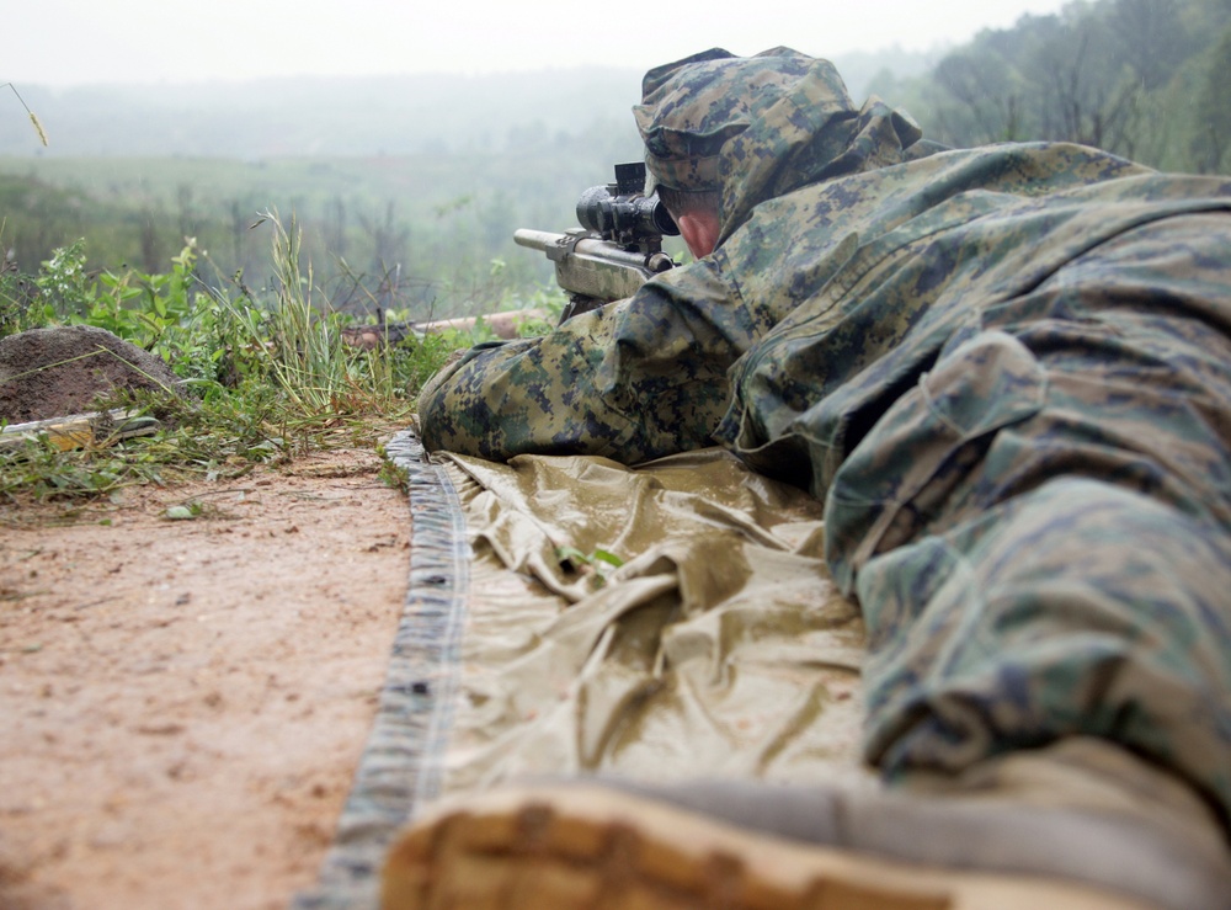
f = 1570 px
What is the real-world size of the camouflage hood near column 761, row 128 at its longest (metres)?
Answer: I'd guess 0.3 m.
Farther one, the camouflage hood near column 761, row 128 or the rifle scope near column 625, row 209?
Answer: I think the rifle scope.
